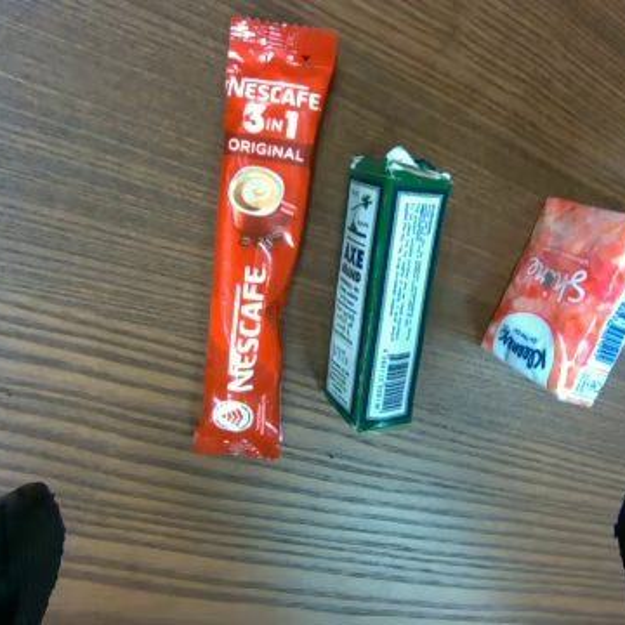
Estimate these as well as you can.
- How far to the left or right of where the gripper is pointing is the green box seen at (401, 188)?
- 19 mm to the right
- How far to the left or right of where the gripper is pointing is the packet seen at (598, 250)?
- 97 mm to the right
- Vertically, in the gripper's view, how far is the green box seen at (401, 188) from the jaws' center line?
- 29 mm up
